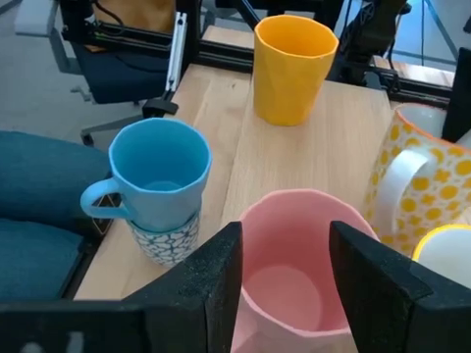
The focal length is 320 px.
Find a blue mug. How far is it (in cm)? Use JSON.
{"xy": [160, 155], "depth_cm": 33.1}
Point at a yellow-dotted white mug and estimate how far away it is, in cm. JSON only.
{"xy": [433, 173], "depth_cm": 22.1}
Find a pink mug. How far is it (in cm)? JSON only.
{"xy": [295, 220], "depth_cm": 21.4}
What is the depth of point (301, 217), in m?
0.212
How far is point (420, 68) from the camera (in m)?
0.821
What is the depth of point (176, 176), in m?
0.355
